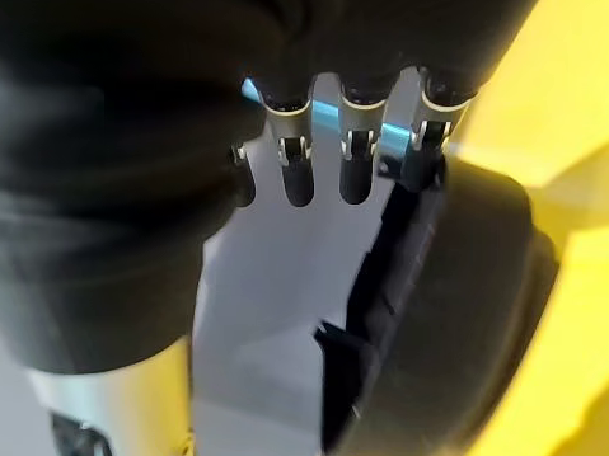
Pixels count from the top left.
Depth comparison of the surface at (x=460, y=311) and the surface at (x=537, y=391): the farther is the surface at (x=537, y=391).
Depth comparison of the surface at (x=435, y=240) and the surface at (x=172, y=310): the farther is the surface at (x=435, y=240).
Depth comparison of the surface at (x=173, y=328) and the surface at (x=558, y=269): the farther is the surface at (x=558, y=269).
